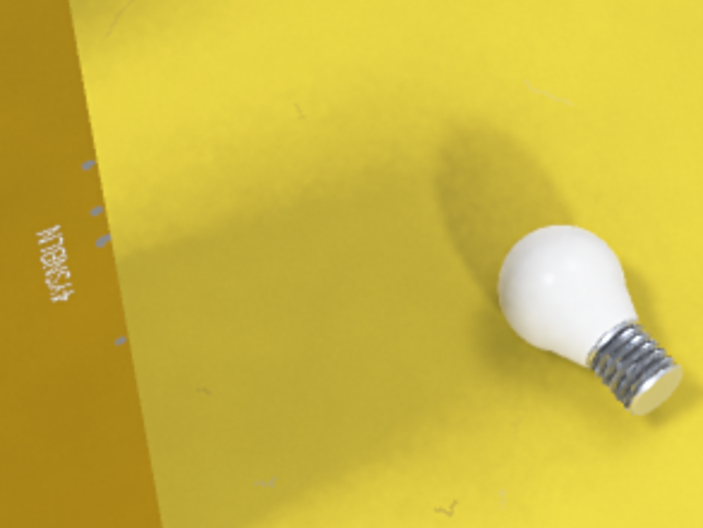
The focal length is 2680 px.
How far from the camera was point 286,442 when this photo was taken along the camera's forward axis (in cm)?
54.1

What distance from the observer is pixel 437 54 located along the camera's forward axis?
0.59 m

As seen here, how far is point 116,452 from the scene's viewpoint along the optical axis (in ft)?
1.57

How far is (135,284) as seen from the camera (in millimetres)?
561

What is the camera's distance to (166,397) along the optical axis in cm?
54.7

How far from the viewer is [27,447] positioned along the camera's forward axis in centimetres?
46.3

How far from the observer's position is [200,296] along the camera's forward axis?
55.9 cm

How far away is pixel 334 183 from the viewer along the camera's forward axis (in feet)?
1.88
